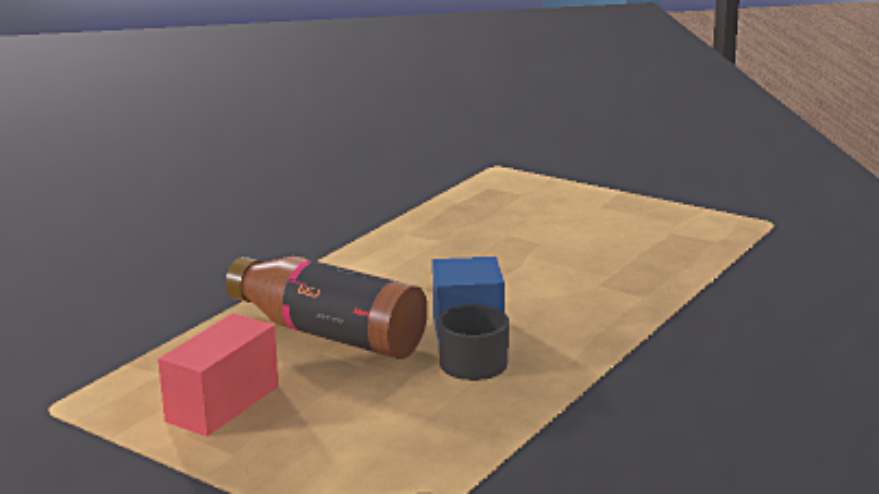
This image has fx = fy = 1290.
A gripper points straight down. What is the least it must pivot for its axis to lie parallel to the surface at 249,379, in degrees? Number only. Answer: 0
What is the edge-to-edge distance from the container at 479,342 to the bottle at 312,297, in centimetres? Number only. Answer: 1.9
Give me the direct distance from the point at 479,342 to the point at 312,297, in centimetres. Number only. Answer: 11.9
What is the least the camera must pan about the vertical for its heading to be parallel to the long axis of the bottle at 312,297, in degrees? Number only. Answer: 59
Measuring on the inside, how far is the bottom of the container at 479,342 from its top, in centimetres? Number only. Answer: 2.8
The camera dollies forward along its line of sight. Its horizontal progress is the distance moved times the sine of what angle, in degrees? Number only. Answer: 67
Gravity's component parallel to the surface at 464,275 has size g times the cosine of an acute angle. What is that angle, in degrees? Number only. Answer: 88
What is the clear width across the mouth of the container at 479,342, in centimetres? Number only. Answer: 4.1
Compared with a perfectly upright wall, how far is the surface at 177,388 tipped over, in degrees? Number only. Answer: 0
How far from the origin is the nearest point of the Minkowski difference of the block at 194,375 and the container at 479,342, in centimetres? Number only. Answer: 10.3
